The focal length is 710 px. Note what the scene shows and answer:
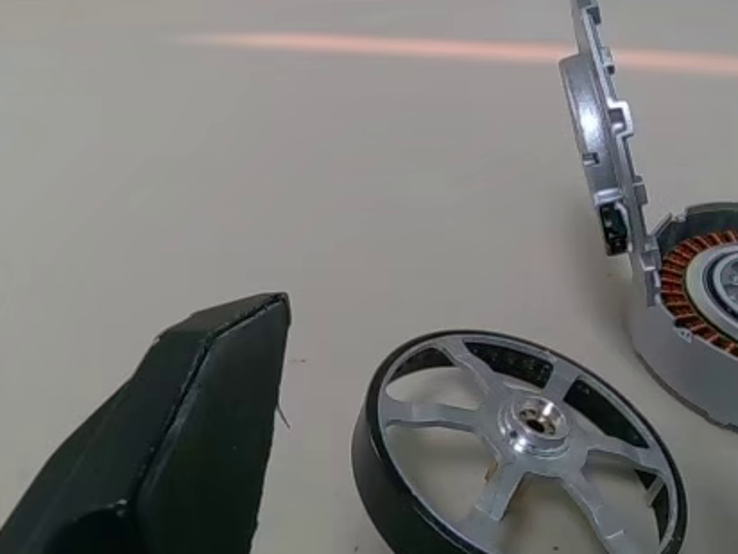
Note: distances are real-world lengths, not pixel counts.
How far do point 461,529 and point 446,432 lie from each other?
0.049 metres

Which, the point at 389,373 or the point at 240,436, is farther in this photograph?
the point at 389,373

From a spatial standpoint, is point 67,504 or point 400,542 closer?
point 67,504

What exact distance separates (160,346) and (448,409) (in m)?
0.100

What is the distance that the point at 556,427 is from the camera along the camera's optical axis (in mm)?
169

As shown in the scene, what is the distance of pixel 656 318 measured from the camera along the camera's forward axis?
0.651ft

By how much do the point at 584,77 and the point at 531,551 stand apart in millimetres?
118

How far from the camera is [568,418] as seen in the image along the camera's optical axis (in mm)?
171

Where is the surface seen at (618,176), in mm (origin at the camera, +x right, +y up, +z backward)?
(62, 25, -168)

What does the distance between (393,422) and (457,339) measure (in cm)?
3.5

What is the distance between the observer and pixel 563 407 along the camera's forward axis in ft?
0.568

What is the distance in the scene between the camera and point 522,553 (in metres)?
0.168

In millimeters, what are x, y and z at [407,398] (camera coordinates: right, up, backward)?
(11, -33, -194)

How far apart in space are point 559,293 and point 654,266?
6.5cm

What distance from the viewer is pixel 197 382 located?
7.6 centimetres

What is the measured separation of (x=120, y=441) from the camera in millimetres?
69

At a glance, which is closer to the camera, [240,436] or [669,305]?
[240,436]

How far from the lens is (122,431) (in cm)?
7.0

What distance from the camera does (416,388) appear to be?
0.647 feet

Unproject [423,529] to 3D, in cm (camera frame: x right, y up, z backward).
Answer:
(1.1, -5.1, -14.4)

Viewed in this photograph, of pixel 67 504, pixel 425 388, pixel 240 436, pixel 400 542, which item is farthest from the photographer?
pixel 425 388

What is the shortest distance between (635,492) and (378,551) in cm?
6.4

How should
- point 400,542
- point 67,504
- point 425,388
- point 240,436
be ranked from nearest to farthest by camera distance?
1. point 67,504
2. point 240,436
3. point 400,542
4. point 425,388
